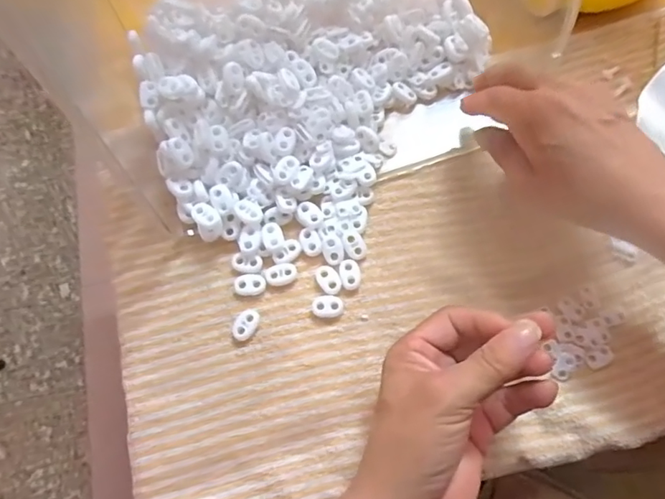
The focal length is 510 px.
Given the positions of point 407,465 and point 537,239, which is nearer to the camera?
point 407,465

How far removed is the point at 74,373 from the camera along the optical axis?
87.4 centimetres

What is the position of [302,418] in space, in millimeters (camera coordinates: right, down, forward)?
(-20, 114, 343)

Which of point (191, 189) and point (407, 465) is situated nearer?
point (407, 465)

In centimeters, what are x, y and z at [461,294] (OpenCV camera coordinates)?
(9.5, 3.3, 36.7)

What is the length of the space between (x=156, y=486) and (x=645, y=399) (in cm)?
32.7

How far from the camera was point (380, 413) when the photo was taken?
0.277m

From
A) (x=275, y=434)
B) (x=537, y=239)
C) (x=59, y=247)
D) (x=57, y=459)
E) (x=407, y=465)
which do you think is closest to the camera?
(x=407, y=465)

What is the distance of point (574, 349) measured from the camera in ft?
1.129

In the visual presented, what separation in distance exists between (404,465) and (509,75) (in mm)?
251

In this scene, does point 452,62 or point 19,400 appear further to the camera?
point 19,400

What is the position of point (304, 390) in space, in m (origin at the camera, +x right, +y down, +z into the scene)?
(-0.019, 0.097, 0.349)

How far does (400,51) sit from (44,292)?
0.799 meters

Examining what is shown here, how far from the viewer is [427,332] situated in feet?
0.979

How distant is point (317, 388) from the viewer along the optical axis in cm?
34.9

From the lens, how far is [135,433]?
1.135 feet

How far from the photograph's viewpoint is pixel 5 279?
94.2cm

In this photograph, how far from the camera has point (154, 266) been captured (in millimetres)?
380

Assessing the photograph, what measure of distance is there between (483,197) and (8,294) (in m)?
0.889

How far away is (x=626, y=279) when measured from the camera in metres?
0.361

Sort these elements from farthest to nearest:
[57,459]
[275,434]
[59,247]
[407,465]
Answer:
[59,247] > [57,459] > [275,434] > [407,465]

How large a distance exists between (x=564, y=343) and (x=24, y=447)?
2.818 ft

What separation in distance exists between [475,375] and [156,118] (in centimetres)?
27.8
